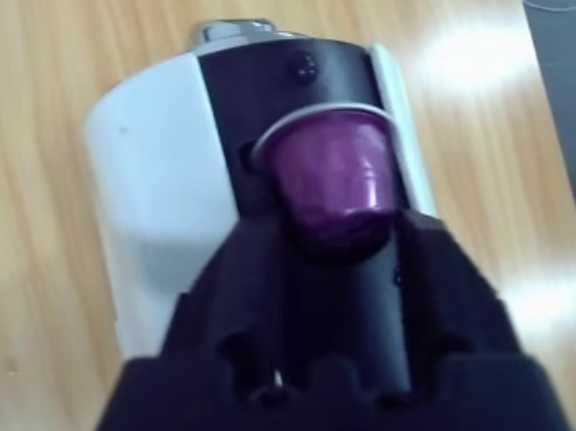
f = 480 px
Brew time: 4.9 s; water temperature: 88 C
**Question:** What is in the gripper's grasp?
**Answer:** The gripper appears to be holding a shiny capsule with a pale rim.

**Question:** Give me the width of the small purple coffee capsule at pixel (335, 165), please. Round it.
**Answer:** approx. 3 centimeters

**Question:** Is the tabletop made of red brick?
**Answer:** No, the tabletop has a light wood-grain look.

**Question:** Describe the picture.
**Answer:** A black gripper holds a purple capsule above a white and black machine on a light wood-grain surface.

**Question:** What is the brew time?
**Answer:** 4.9 s

